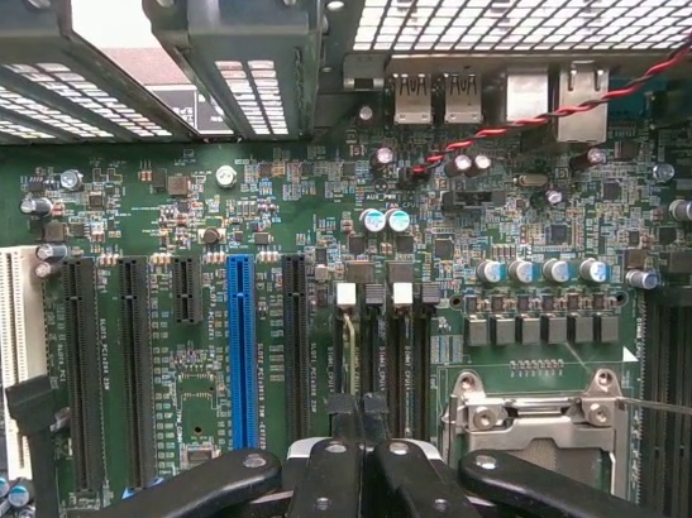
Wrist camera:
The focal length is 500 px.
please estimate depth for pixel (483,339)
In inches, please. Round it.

Approximately 8 in

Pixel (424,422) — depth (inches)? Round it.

Approximately 8 in

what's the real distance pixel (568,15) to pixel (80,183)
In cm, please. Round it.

Approximately 17 cm

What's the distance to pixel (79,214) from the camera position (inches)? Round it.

Approximately 7 in

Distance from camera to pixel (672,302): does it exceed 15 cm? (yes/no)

Yes

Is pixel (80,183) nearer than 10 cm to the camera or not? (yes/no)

No

